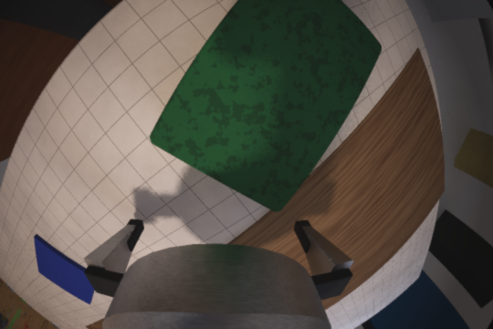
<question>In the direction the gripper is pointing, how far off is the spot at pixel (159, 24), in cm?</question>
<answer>0.6 cm</answer>
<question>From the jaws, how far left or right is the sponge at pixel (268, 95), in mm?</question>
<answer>right 19 mm</answer>
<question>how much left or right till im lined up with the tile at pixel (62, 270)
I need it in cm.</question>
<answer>left 17.7 cm</answer>
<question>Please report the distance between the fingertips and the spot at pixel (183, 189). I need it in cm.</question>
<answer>3.5 cm</answer>
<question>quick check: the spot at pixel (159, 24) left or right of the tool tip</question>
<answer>left</answer>
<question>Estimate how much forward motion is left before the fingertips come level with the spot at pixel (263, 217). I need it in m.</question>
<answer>0.010 m</answer>
